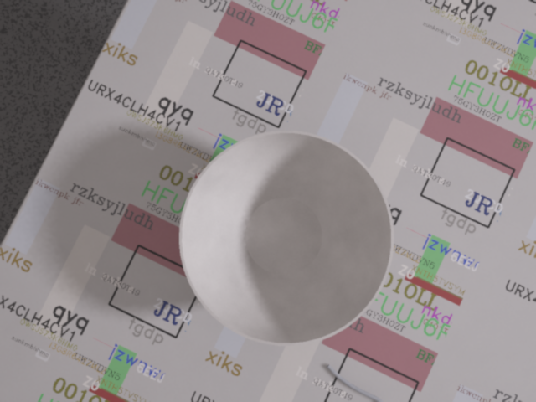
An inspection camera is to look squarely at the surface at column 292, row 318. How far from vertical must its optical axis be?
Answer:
approximately 58 degrees
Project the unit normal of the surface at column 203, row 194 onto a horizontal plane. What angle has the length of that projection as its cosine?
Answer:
approximately 26 degrees
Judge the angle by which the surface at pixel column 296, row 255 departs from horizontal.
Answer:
approximately 0 degrees
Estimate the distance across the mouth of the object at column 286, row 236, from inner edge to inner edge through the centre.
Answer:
approximately 0.141m
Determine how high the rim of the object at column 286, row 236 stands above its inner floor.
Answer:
approximately 0.062m
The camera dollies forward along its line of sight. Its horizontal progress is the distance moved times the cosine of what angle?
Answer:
approximately 86 degrees
